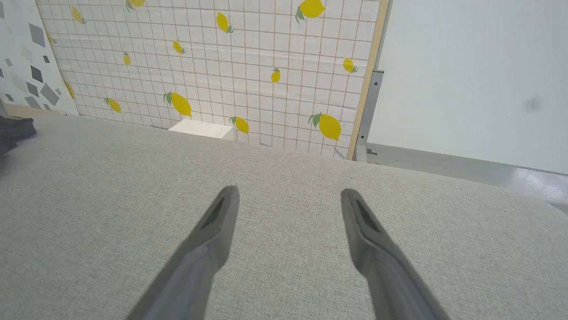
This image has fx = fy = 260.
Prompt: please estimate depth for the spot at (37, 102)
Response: 48.5 inches.

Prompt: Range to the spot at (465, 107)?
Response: 37.7 inches.

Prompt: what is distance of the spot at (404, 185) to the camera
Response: 14.9 inches.

